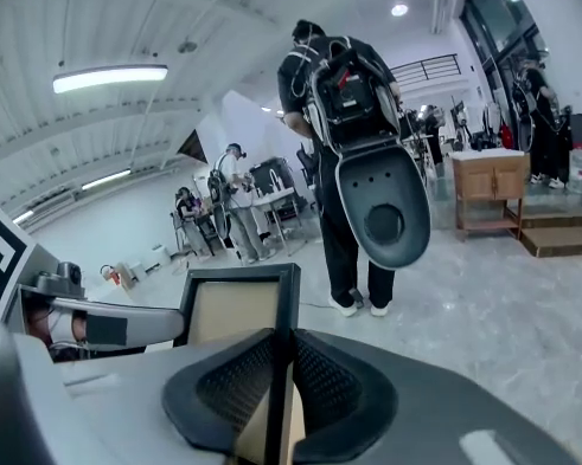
Which one is less deep in the scene, the surface at <403, 312> or the surface at <264, 176>? Tell me briefly. It's the surface at <403, 312>.
farther from camera: the surface at <153, 276> or the surface at <307, 167>? Tell me briefly. Looks like the surface at <153, 276>.
How far away from the viewer does the surface at <146, 266> sit? Tell me briefly. Approximately 4.38 metres.
Given the surface at <375, 160> and the surface at <132, 218>, return the one farther from the camera. Tell me briefly. The surface at <132, 218> is the farther one.
How far do you reckon the surface at <264, 176> is from the surface at <146, 266>? Tell me briefly. Approximately 4.55 metres.
Kindly provide the distance between the surface at <375, 160> and the surface at <153, 276>. Tell me briefly. ~5.26 metres
Using depth, how far is the surface at <307, 167> from the surface at <403, 312>? Tell me briefly. My estimate is 2.44 metres.
